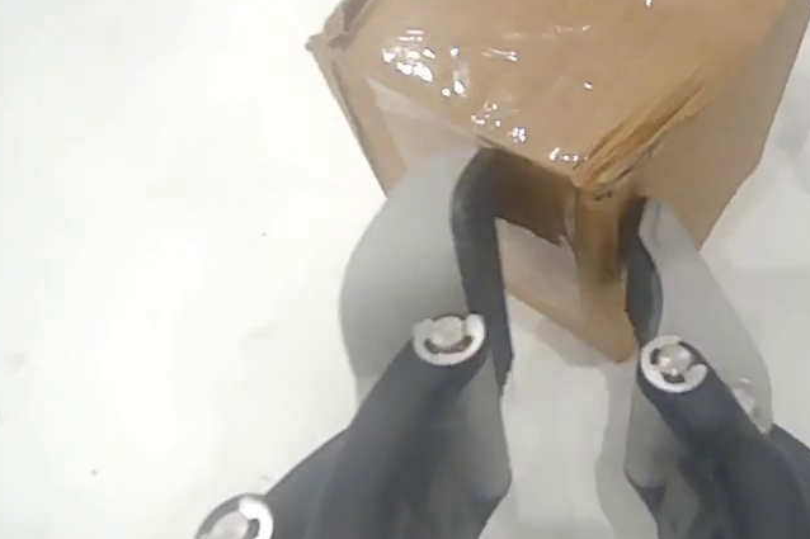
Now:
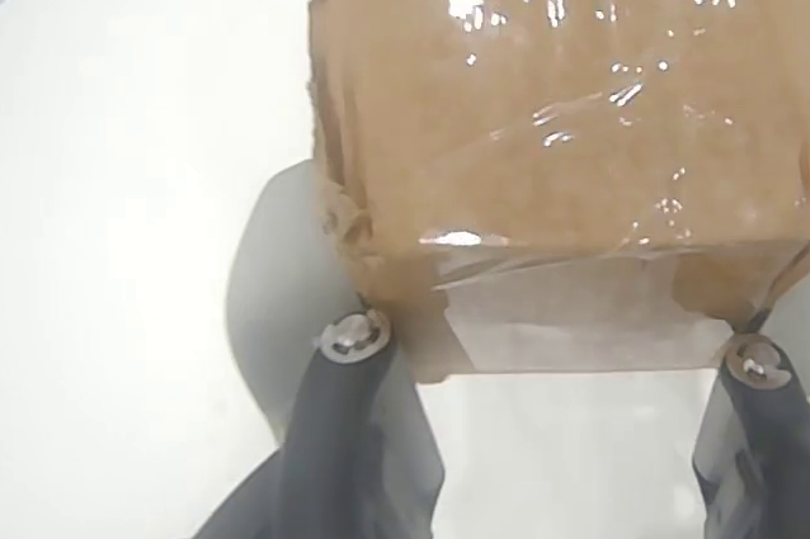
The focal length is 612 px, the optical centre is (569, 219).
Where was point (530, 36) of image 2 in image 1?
moved
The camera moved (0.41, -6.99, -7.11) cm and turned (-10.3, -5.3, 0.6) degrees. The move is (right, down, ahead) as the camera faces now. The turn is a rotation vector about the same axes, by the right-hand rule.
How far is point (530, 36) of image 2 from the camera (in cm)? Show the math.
In image 1: it moved, so can't triangulate
Estimated depth: about 8.6 cm
